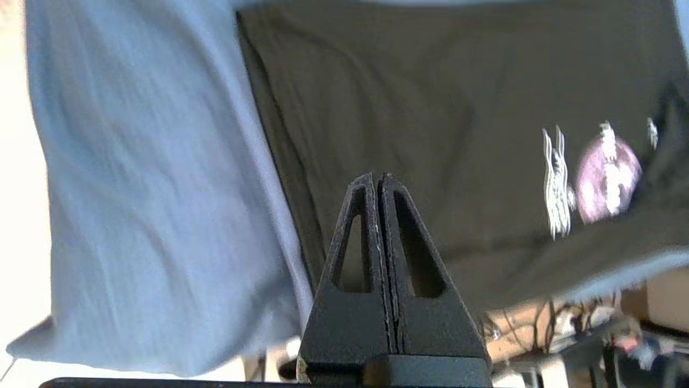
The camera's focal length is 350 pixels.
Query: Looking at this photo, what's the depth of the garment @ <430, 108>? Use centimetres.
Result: 32.6
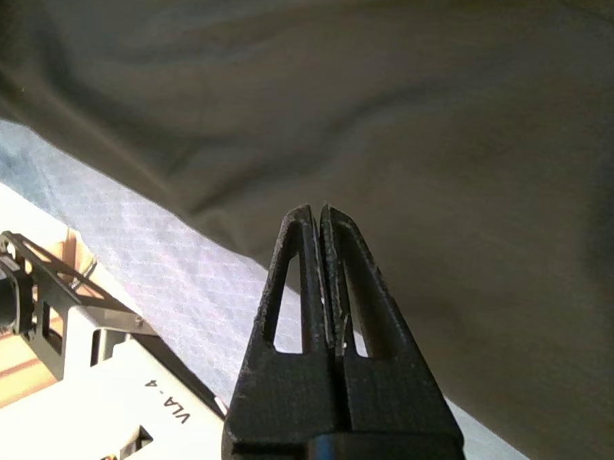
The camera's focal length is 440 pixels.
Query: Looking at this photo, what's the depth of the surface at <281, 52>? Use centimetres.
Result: 16.2
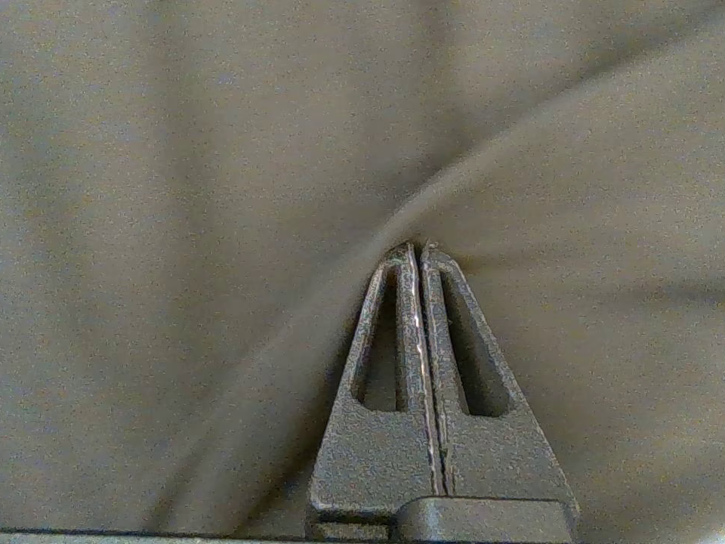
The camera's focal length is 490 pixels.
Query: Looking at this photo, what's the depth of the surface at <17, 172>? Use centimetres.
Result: 14.9
